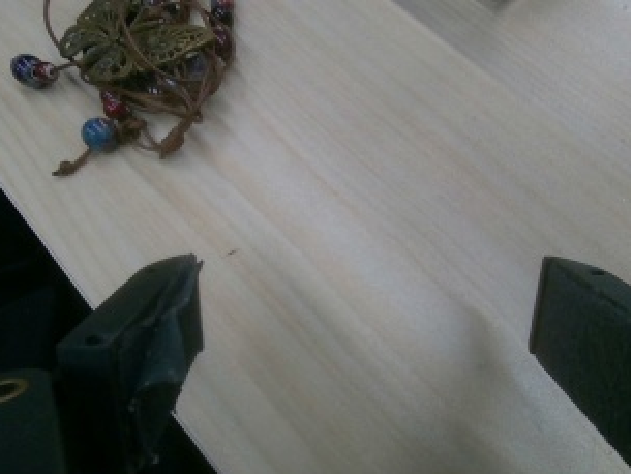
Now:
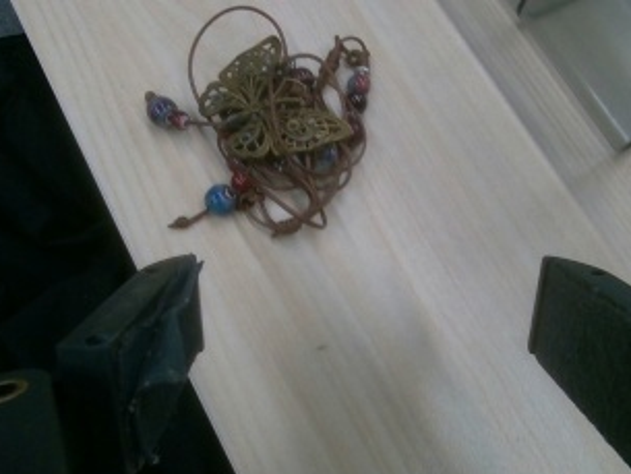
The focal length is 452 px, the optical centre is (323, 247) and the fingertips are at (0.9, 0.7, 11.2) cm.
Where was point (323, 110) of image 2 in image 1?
[186, 27]
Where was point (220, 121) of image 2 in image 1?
[81, 57]
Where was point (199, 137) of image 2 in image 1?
[72, 86]
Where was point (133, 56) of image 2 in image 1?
out of view
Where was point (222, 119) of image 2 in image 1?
[83, 54]
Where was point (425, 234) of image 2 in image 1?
[317, 122]
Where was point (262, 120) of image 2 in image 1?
[122, 45]
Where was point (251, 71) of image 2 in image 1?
[107, 8]
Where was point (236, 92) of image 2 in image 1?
[95, 29]
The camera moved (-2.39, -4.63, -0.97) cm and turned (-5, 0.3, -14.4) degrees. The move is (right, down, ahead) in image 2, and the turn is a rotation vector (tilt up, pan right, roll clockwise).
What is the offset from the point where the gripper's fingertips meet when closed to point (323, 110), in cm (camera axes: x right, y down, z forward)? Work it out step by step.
In image 1: (186, 27)
Lens distortion: small
Without the rotation = (186, 27) rotated by (5, -0.3, 14.4) degrees = (244, -54)
Parallax in y = -54 - 110 = -164 px
Pixels from centre = -54 - 247 = -301 px
Depth = (focal length * move down - pixels from centre * move ahead) / parallax = (452 * (-4.63) - (-301) * (-0.97)) / (-164) = (-2092.76 - 291.97) / (-164) = -2384.73 / (-164) = 14.5 cm
Right of the camera = (x - centre x) * depth / focal length = (323 - 323) * 14.5 / 452 = 0.0 cm
Down from the camera = (y - centre y) * depth / focal length = (110 - 247) * 14.5 / 452 = -4.4 cm
Offset = (right, down, depth) - fingertips = (0.0, -4.4, 14.5) - (0.9, 0.7, 11.2) = (-0.9, -5.1, 3.3) cm
Between the fingers? no
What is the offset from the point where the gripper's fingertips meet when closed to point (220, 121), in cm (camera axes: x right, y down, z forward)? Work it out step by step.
In image 1: (81, 57)
Lens distortion: small
Without the rotation = (81, 57) rotated by (5, -0.3, 14.4) degrees = (129, -50)
Parallax in y = -50 - 121 = -171 px
Pixels from centre = -50 - 247 = -297 px
Depth = (focal length * move down - pixels from centre * move ahead) / parallax = (452 * (-4.63) - (-297) * (-0.97)) / (-171) = (-2092.76 - 288.09) / (-171) = -2380.85 / (-171) = 13.9 cm
Right of the camera = (x - centre x) * depth / focal length = (220 - 323) * 13.9 / 452 = -3.2 cm
Down from the camera = (y - centre y) * depth / focal length = (121 - 247) * 13.9 / 452 = -3.9 cm
Offset = (right, down, depth) - fingertips = (-3.2, -3.9, 13.9) - (0.9, 0.7, 11.2) = (-4.1, -4.6, 2.7) cm
Between the fingers? no
